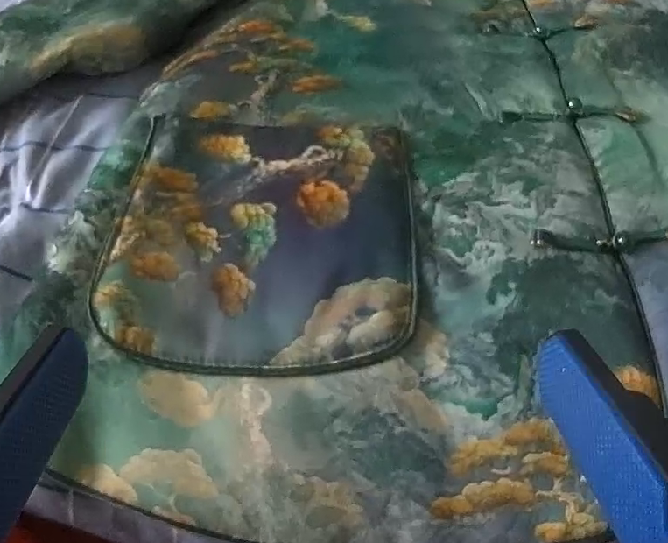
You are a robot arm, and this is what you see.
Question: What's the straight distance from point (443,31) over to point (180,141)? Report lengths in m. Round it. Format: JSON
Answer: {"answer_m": 0.19}

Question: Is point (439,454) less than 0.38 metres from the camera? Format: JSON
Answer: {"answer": true}

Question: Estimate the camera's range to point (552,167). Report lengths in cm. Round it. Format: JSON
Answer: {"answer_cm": 25}

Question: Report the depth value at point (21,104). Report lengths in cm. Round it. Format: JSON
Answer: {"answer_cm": 34}

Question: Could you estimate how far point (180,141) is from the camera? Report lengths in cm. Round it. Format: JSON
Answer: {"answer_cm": 27}

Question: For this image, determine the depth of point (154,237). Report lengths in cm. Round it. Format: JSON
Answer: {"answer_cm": 23}

